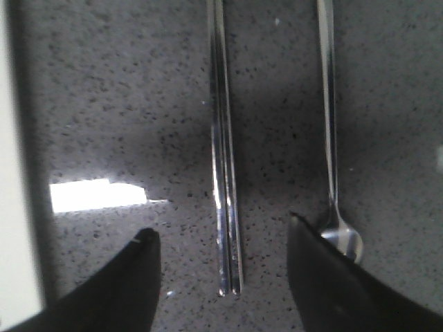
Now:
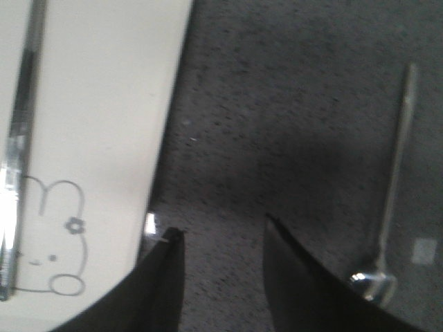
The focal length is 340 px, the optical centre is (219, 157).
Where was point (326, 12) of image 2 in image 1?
out of view
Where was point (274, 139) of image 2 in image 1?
[170, 102]
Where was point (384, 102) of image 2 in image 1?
[297, 21]
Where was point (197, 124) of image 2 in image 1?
[68, 107]
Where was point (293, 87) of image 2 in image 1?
[177, 31]
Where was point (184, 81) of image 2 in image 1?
[35, 57]
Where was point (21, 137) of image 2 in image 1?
out of view
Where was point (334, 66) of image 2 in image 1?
out of view
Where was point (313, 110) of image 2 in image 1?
[209, 54]
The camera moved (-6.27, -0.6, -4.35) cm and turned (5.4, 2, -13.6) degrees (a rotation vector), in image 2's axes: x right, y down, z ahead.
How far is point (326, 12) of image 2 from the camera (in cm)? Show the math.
In image 1: out of view, so can't triangulate
Estimated depth: about 22.4 cm
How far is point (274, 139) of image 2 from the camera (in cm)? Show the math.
In image 1: (170, 102)
Lens distortion: small
With the camera's turn undone = (170, 102) rotated by (-5.4, -2, 13.6) degrees = (169, 123)
Disparity in x = 169 - 274 = -105 px
Pixels from centre = 169 - 219 = -50 px
Depth = (focal length * move right - pixels from centre * move ahead) / disparity = (340 * (-6.27) - (-50) * (-4.35)) / (-105) = (-2131.8 - 217.5) / (-105) = -2349.3 / (-105) = 22.4 cm
